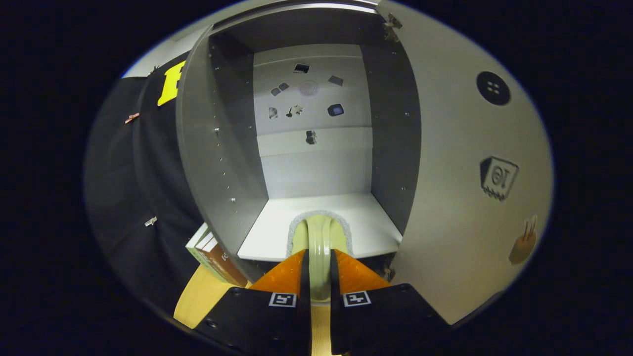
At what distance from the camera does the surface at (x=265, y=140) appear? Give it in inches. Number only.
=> 19.1
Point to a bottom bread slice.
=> Can't see any bottom bread slice.
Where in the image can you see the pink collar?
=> Not in the image.
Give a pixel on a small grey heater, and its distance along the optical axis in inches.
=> Not in this picture.
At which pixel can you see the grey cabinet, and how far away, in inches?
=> (x=222, y=163), 11.6 inches
